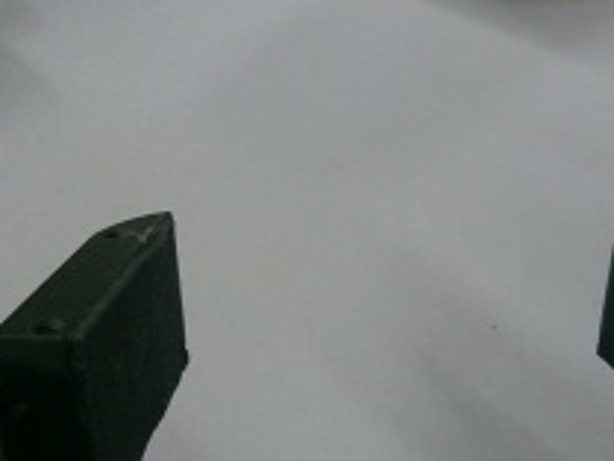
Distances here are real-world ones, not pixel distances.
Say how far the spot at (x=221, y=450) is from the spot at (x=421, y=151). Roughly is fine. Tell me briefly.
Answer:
11 centimetres or so.
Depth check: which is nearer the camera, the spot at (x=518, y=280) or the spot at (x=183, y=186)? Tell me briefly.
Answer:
The spot at (x=518, y=280) is closest.
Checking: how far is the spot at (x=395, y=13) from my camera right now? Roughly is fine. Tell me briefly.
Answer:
Estimated at 26 centimetres.
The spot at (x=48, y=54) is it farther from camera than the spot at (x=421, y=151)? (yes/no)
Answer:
yes
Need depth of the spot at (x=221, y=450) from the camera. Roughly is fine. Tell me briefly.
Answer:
17 centimetres.
